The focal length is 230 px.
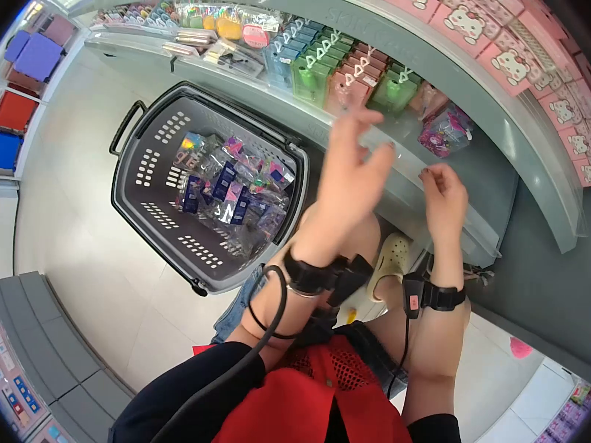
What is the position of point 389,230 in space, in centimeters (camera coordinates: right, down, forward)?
(35.4, 3.3, 80.3)

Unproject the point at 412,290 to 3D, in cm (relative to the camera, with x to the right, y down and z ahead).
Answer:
(17.1, 10.0, 28.9)

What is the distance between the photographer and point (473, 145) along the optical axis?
40.1cm

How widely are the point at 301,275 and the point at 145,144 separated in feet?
1.870

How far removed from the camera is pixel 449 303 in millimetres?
249

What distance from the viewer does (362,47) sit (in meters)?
0.303

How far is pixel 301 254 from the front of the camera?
0.235 m

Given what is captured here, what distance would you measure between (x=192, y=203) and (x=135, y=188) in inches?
7.35

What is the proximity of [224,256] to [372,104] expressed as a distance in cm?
51.4

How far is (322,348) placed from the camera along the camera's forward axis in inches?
12.29

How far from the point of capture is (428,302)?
0.280 m

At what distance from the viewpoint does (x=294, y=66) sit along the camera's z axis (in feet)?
1.029

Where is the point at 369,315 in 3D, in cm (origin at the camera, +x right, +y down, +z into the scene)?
(29.6, 37.6, 81.9)

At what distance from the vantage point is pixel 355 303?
80.6cm

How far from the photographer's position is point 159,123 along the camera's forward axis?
500mm
